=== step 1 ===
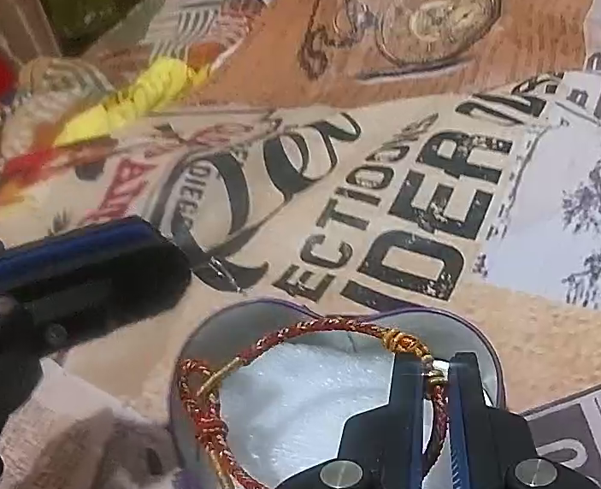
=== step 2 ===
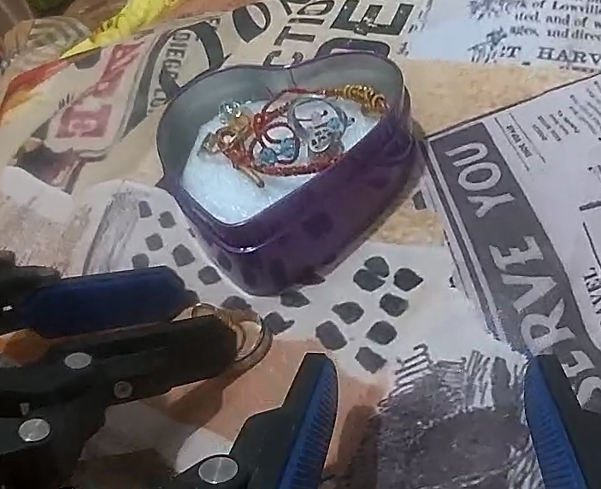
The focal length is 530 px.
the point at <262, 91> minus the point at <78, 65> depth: -169 millimeters
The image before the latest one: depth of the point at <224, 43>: 936 millimeters
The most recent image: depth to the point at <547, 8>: 233 millimeters
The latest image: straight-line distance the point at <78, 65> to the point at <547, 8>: 350 millimeters
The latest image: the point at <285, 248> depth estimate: 173 millimeters
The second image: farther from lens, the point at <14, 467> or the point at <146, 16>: the point at <146, 16>
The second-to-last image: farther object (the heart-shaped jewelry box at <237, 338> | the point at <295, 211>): the point at <295, 211>
